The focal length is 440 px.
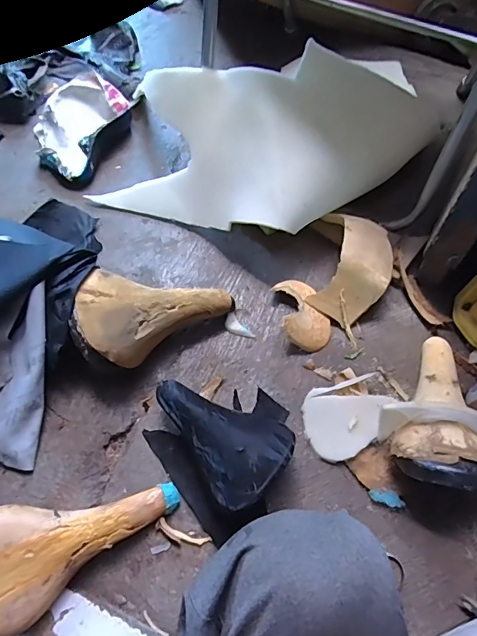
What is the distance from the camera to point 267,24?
0.977 m

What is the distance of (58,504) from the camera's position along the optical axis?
1.962ft

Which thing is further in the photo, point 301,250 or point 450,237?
point 301,250

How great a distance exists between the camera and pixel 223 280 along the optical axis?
2.430 ft

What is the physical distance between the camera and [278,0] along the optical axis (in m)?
0.882

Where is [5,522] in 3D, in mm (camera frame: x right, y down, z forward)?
(-270, 237, 514)

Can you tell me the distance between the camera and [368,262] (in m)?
0.668

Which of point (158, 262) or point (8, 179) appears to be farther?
point (8, 179)

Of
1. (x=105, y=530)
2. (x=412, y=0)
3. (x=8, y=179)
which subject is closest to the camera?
(x=105, y=530)

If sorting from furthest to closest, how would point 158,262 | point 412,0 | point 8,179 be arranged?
point 412,0, point 8,179, point 158,262

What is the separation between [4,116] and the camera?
34.69 inches

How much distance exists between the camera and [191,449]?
0.588 metres

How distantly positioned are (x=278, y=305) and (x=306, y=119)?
28.8 centimetres

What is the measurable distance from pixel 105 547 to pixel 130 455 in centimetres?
11.9

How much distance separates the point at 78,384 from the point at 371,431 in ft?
1.399

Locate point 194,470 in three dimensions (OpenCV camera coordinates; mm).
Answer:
(-59, 203, 589)

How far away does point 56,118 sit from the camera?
863 millimetres

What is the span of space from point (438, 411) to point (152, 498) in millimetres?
386

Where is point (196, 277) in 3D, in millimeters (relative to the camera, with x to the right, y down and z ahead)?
(-70, -68, 742)

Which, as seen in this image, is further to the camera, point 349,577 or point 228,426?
point 228,426

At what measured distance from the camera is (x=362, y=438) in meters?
0.615

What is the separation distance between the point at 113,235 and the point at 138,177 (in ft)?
0.457

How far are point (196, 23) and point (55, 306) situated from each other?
28.21 inches
